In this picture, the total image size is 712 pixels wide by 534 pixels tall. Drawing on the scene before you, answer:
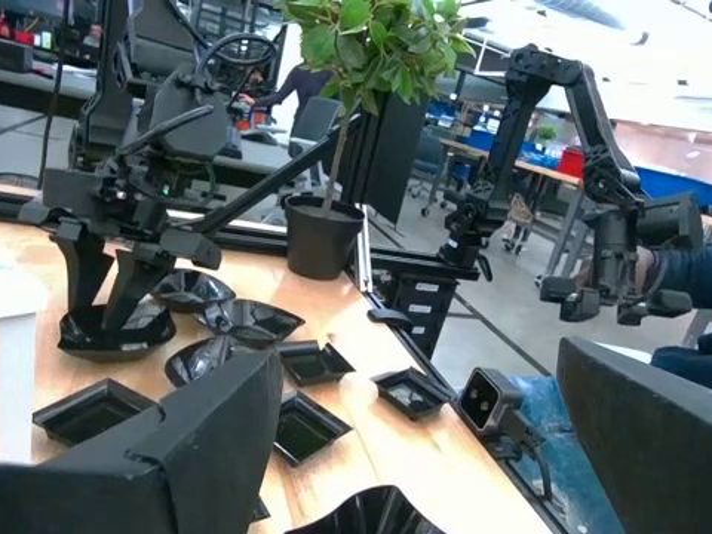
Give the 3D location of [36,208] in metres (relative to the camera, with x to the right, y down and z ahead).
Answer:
(-0.290, -0.053, 0.442)

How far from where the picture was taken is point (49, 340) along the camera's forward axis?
0.409 metres

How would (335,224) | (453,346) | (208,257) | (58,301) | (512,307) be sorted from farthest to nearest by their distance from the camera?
(512,307) → (453,346) → (335,224) → (58,301) → (208,257)

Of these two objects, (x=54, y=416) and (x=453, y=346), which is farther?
(x=453, y=346)

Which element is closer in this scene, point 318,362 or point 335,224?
point 318,362

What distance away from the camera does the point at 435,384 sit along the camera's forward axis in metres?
0.465

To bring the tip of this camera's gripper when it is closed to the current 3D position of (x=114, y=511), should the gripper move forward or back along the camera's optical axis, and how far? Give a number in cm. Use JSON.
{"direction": "back", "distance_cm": 5.8}

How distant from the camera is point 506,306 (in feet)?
9.356

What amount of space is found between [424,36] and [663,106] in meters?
4.642

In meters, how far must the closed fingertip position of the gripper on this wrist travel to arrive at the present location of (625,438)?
0.044

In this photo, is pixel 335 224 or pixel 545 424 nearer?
pixel 545 424

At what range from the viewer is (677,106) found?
4.117m

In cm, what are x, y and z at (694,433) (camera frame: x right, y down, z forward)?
(4.8, 2.3, 6.5)

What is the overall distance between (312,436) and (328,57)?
41.2 centimetres

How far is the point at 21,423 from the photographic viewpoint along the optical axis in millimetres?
233

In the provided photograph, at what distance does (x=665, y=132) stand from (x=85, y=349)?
16.266ft

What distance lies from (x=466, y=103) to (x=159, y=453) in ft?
13.909

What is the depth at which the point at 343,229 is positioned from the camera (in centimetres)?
68.8

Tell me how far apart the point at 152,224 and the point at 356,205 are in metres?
0.384

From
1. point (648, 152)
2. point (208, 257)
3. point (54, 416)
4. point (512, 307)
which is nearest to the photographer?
point (54, 416)

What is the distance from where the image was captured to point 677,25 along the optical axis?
4.011 meters

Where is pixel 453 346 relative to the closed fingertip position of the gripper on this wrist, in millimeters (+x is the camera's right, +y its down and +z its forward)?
(437, 347, 2095)

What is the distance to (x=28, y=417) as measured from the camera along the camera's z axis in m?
0.235

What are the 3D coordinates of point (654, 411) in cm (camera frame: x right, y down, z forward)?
(4.7, 2.3, 7.3)

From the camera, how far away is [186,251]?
405mm

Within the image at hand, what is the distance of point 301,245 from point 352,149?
0.158 meters

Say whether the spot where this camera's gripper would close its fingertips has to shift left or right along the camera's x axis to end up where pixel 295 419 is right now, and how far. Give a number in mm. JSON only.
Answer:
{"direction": "left", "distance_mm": 60}
